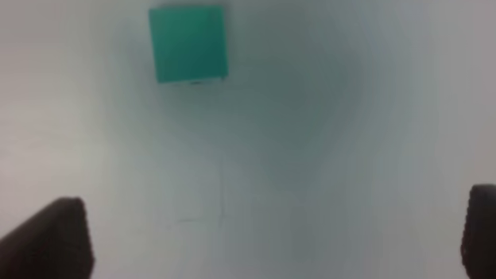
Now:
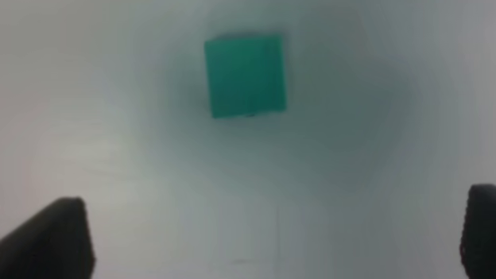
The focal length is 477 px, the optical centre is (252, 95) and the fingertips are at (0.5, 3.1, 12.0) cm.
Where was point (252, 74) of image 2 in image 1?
[195, 42]
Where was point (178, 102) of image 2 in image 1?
[122, 67]
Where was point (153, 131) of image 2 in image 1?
[98, 94]
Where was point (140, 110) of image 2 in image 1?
[84, 73]
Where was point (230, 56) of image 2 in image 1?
[173, 24]
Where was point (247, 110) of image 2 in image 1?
[190, 76]
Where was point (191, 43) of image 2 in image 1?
[136, 10]
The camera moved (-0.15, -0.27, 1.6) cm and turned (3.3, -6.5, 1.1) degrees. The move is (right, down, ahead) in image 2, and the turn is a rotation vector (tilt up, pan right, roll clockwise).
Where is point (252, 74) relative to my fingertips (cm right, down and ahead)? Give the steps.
Match in image 1: (195, 42)
Lens distortion: small
Corrected for the turn = (195, 42) rotated by (-3.3, 6.5, -1.1) degrees = (249, 71)
Disparity in x = 249 − 252 = -3 px, too small to triangulate
Depth by eye ≈ 25.2 cm
Right of the camera = (x − centre x) × depth ÷ focal length = (252 − 252) × 25.2 ÷ 477 = 0.0 cm
Down from the camera = (y − centre y) × depth ÷ focal length = (74 − 95) × 25.2 ÷ 477 = -1.1 cm
From the fingertips = (right, down, depth) − fingertips = (0.0, -1.1, 25.2) − (0.5, 3.1, 12.0) = (-0.5, -4.2, 13.2) cm
Between the fingers? no
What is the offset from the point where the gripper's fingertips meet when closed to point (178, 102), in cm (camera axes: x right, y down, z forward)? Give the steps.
Match in image 1: (122, 67)
Lens distortion: small
Corrected for the turn = (122, 67) rotated by (-3.3, 6.5, -1.1) degrees = (179, 97)
Disparity in y = 97 − 102 = -5 px, too small to triangulate
Depth by eye ≈ 28.7 cm
Right of the camera = (x − centre x) × depth ÷ focal length = (178 − 252) × 28.7 ÷ 477 = -4.5 cm
Down from the camera = (y − centre y) × depth ÷ focal length = (102 − 95) × 28.7 ÷ 477 = 0.4 cm
From the fingertips = (right, down, depth) − fingertips = (-4.5, 0.4, 28.7) − (0.5, 3.1, 12.0) = (-5.0, -2.7, 16.7) cm
Between the fingers? no
